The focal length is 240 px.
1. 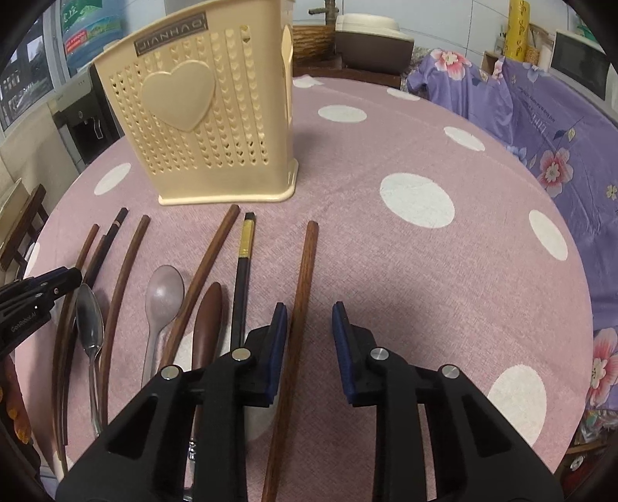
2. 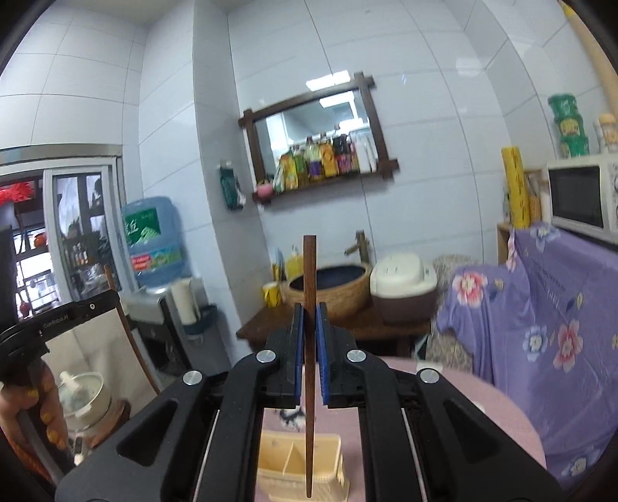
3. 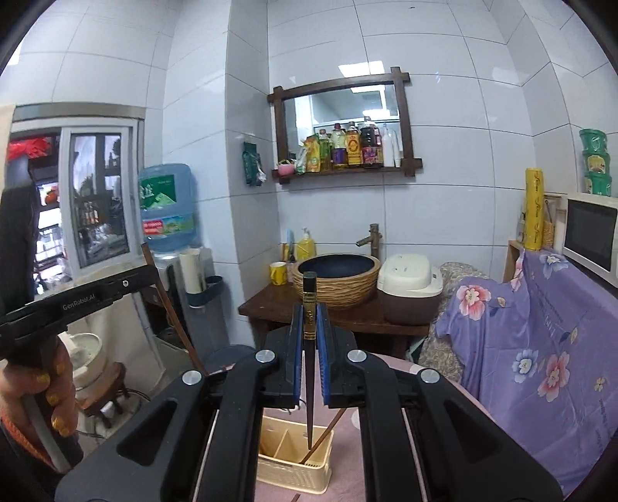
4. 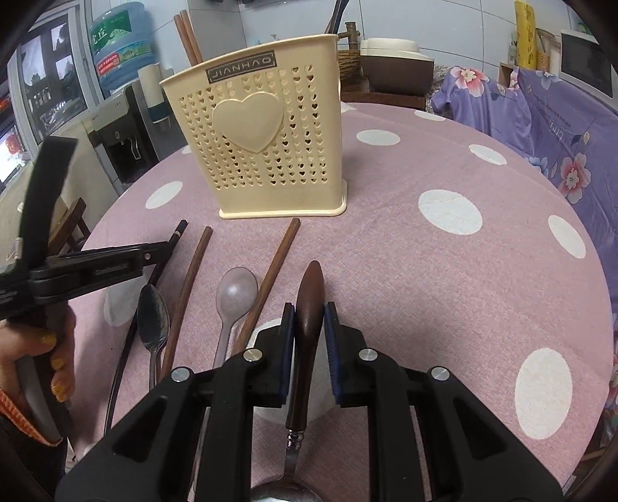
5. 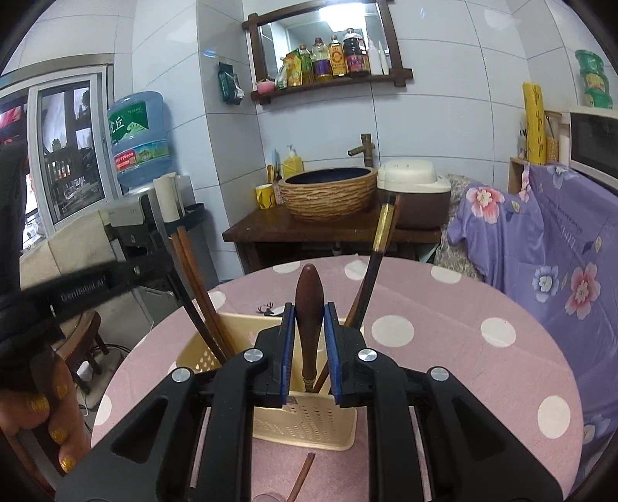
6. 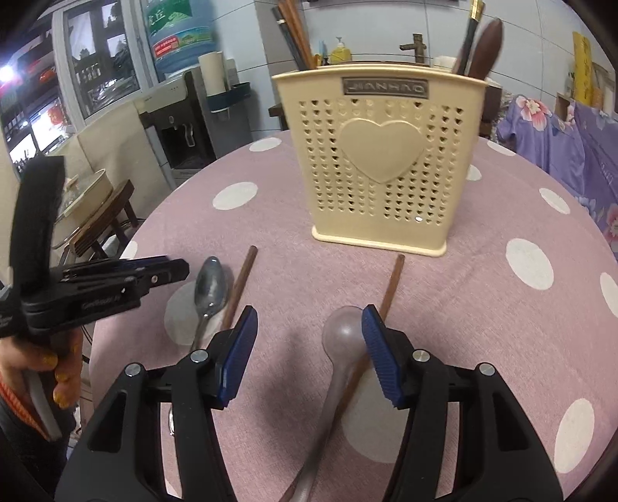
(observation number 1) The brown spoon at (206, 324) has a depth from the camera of 11.6 cm.
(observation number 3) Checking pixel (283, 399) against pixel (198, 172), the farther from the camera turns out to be pixel (198, 172).
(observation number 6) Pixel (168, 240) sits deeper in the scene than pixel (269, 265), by 5.7 cm.
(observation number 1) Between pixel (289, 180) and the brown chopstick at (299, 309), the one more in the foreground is the brown chopstick at (299, 309).
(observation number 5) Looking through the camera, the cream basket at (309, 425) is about 15.9 cm away.
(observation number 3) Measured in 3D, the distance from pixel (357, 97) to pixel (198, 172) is 88.1 cm.
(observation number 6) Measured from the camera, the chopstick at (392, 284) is 18.2 cm away.
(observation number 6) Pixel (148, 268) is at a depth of 14.4 cm.
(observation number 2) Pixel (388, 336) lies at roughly 75.0 cm from the camera.
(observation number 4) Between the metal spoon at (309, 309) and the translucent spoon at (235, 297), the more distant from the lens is the translucent spoon.
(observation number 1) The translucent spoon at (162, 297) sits 12.4 cm from the camera.
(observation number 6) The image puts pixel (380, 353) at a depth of 8.9 cm.
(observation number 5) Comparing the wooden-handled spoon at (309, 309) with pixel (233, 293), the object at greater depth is pixel (233, 293).
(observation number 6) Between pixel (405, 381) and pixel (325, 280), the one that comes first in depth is pixel (405, 381).
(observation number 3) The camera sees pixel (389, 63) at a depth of 90.3 cm.
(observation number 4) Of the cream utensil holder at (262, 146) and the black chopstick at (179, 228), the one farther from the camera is the black chopstick.
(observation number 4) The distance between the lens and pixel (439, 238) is 18.3 cm.
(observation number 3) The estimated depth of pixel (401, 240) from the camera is 113.6 cm.
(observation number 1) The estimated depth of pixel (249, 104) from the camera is 12.1 cm.
